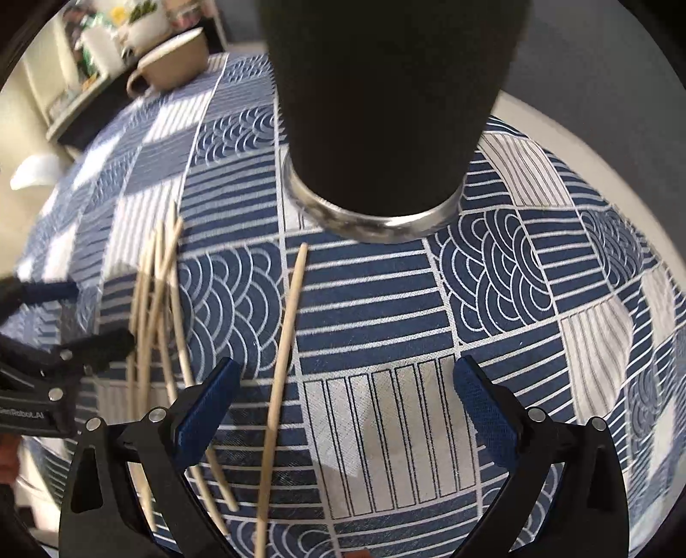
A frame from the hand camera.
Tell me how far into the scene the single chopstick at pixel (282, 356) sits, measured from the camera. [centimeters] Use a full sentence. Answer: The distance between the lens and the single chopstick at pixel (282, 356) is 11.6cm.
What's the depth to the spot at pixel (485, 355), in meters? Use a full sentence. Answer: Along the camera's viewing axis, the spot at pixel (485, 355) is 0.113m out.
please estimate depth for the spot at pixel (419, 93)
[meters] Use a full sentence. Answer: The camera is separated from the spot at pixel (419, 93) by 0.064m.
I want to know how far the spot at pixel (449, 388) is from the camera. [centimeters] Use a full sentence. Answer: Measured from the camera, the spot at pixel (449, 388) is 10.9cm away.
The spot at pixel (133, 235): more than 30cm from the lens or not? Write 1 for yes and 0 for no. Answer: 0
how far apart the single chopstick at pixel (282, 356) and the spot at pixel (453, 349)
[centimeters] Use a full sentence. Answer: As the crow flies, the single chopstick at pixel (282, 356) to the spot at pixel (453, 349) is 8.0cm.
